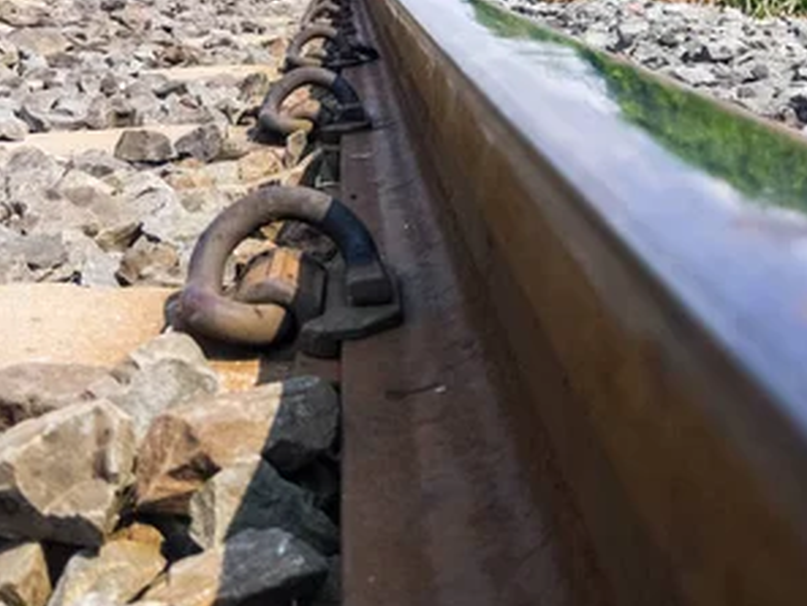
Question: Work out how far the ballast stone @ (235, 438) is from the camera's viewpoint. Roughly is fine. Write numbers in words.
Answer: five hundred seventy-nine millimetres

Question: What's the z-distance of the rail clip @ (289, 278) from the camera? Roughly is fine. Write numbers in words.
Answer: six hundred seventeen millimetres

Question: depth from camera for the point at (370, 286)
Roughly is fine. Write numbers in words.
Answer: six hundred five millimetres

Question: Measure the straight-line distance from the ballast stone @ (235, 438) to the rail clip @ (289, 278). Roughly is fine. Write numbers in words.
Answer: seventy-three millimetres

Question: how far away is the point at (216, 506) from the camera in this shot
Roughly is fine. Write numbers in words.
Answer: five hundred seventy-one millimetres

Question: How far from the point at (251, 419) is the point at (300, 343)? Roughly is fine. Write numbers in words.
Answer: forty-two millimetres

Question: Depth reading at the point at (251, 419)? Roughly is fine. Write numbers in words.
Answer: five hundred eighty-one millimetres

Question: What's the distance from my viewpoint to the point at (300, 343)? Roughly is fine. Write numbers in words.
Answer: six hundred eight millimetres

